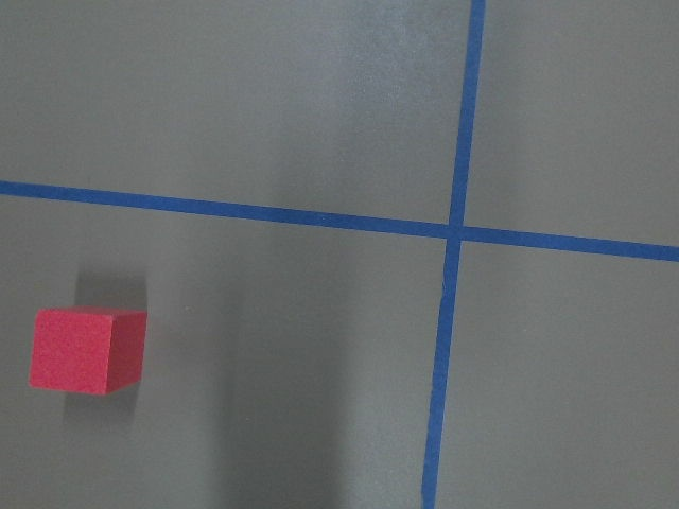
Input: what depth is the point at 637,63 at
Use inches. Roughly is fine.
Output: 14 inches
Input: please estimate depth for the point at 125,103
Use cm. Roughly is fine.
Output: 36 centimeters
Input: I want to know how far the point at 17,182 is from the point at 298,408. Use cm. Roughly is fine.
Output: 27 centimeters
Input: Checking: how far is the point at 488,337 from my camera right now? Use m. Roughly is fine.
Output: 0.34 meters
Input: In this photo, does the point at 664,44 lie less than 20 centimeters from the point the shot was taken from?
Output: No
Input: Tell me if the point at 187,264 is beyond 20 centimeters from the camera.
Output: Yes
